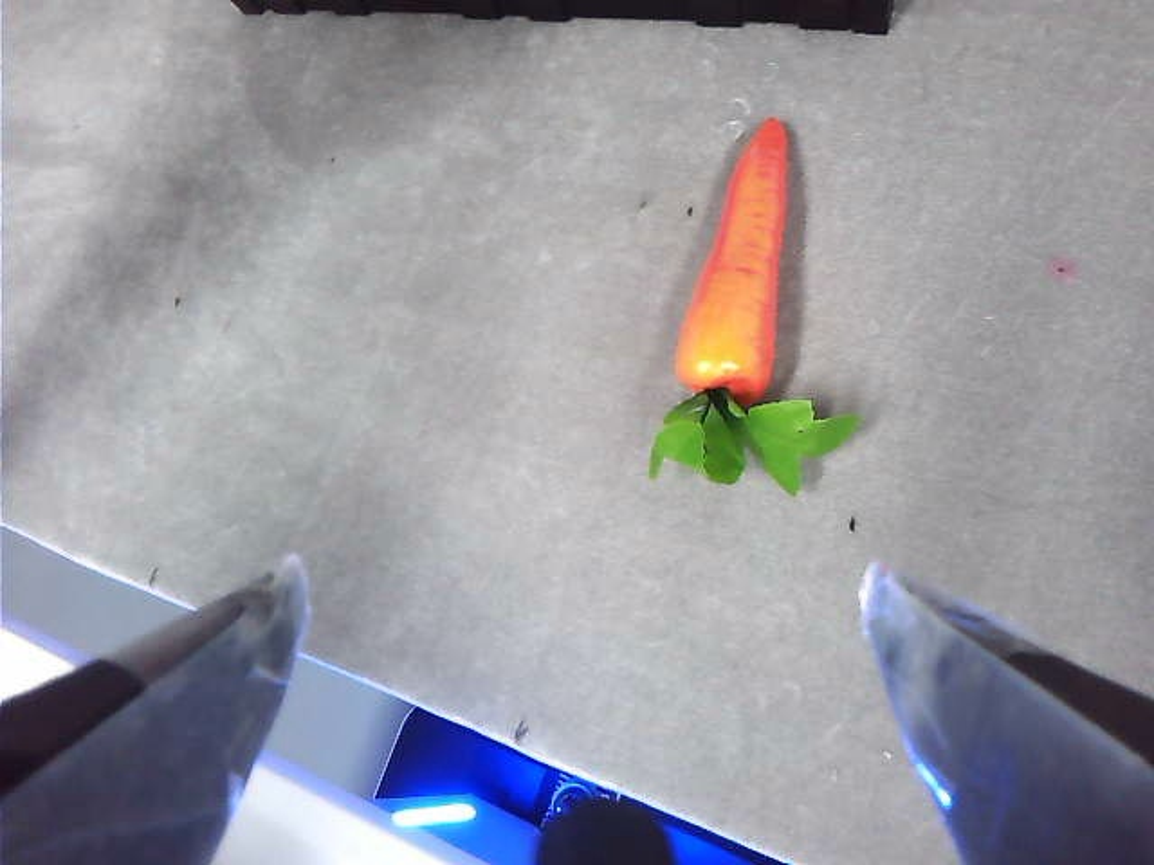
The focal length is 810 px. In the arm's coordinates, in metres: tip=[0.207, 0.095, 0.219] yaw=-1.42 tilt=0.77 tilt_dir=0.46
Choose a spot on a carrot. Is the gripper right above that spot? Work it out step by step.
Carrot: at (740, 271)
Going straight down, the gripper lands at: (734, 674)
Error right in the image ≈ 0.014 m
Error up in the image ≈ 0.160 m
Image right, in the arm's axes = (cos(yaw), sin(yaw)) = (cos(-1.42), sin(-1.42)) = (0.150, -0.989)
Image up, in the arm's axes = (-sin(yaw), cos(yaw)) = (0.989, 0.150)
Move = error right × image right + error up × image up = 0.014 × (0.150, -0.989) + 0.160 × (0.989, 0.150) = (0.160, 0.010) m
Goal = tip + move = (0.207, 0.095) + (0.160, 0.010) = (0.367, 0.105) m
Distance to move = √(0.160² + 0.010²) = 0.160 m
Lined up (within 0.02 m)? 0.160 ≥ 0.02, so no
